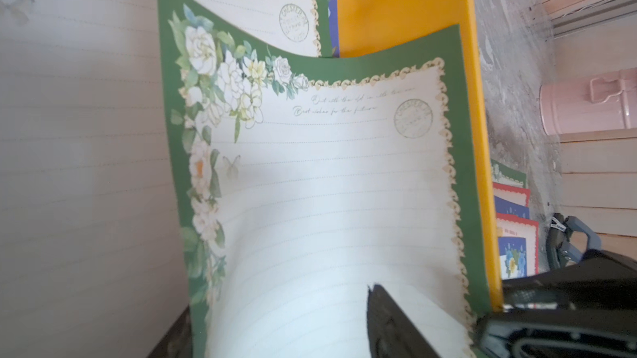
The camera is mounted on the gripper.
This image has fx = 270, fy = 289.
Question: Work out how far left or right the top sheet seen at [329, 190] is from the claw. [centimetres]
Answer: Looks like 2.0 cm right.

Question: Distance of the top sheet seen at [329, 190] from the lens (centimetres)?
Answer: That's 14.1 cm.

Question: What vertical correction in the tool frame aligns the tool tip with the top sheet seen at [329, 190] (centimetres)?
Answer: Move 0.4 cm up.

